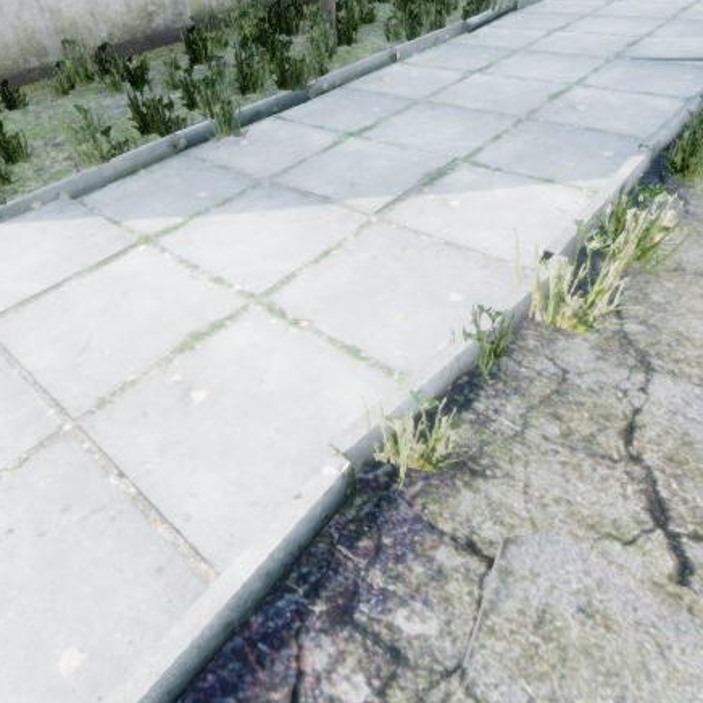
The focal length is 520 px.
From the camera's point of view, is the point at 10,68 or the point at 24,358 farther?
the point at 10,68

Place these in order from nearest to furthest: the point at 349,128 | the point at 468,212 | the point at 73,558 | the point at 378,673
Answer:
the point at 378,673, the point at 73,558, the point at 468,212, the point at 349,128

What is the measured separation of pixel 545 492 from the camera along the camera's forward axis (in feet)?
5.80

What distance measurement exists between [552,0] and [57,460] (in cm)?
917

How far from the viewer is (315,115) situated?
4.54m

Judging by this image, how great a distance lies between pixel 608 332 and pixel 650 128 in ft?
8.24

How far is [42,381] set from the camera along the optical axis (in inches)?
87.1

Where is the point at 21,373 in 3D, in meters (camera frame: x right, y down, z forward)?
(-1.50, 0.09, 2.26)

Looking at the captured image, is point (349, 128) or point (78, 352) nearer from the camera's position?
point (78, 352)

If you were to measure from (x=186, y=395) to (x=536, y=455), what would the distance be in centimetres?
135

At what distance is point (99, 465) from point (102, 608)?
20.7 inches

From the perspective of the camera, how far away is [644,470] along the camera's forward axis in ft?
5.96

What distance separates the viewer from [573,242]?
259 cm

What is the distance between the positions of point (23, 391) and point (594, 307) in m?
2.57

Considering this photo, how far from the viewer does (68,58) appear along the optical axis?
18.2ft

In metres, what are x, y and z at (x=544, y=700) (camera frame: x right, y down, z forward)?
(0.45, 0.82, 1.34)

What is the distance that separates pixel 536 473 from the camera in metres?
1.82

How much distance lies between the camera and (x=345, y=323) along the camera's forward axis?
241cm

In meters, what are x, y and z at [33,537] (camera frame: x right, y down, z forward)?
(-1.06, 0.61, 1.70)

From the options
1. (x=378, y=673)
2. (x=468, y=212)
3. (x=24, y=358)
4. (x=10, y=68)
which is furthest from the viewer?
(x=10, y=68)

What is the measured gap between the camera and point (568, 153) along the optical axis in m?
3.63

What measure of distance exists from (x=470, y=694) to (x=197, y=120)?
15.8 feet
